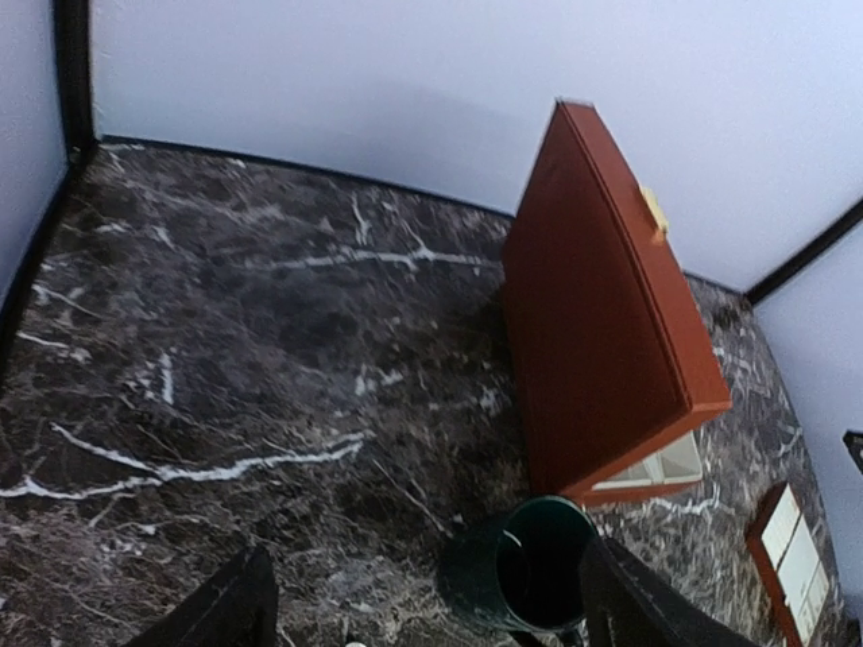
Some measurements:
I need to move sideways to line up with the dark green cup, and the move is 2.6 inches to the right.
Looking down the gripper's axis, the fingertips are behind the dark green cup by 6.0 inches.
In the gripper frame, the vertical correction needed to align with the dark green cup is 8.4 inches down.
